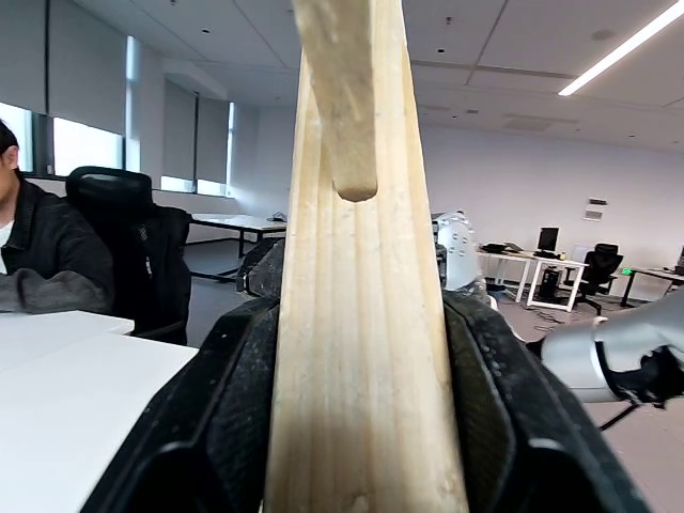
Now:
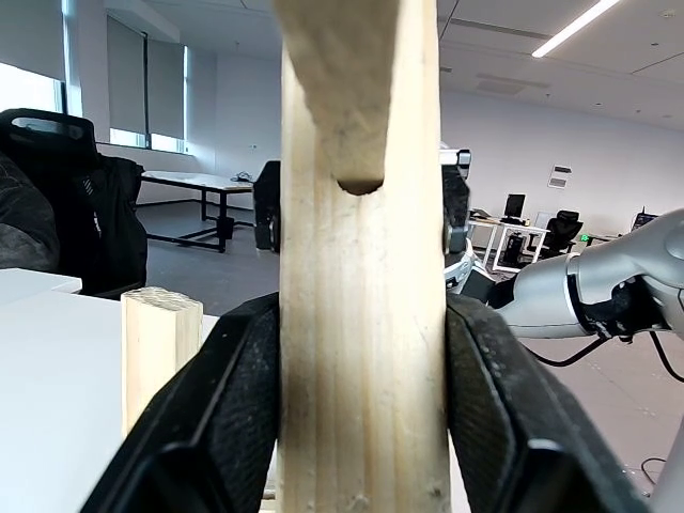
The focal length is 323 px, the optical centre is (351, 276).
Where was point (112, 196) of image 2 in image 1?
[163, 242]
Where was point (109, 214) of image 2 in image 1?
[160, 258]
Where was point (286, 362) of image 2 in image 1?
moved
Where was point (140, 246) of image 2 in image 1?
[185, 287]
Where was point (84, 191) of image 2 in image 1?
[140, 238]
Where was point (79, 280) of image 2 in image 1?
[132, 322]
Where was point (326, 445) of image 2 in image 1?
moved
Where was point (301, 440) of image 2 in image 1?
moved
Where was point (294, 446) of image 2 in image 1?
moved
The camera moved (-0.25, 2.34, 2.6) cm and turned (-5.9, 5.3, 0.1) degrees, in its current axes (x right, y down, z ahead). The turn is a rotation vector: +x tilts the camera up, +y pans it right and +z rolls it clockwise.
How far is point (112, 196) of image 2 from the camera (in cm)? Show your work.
Same point in image 1: (163, 242)
Lens distortion: small
Without the rotation = (163, 242) rotated by (5.9, -5.3, -0.1) degrees = (117, 205)
Shift in y = 205 − 196 = 9 px, too small to triangulate
Estimated depth ≈ 102.9 cm
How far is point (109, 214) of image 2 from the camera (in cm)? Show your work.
Same point in image 1: (160, 258)
Lens distortion: small
Without the rotation = (160, 258) rotated by (5.9, -5.3, -0.1) degrees = (115, 222)
Shift in y = 222 − 214 = 8 px, too small to triangulate
Estimated depth ≈ 101.9 cm
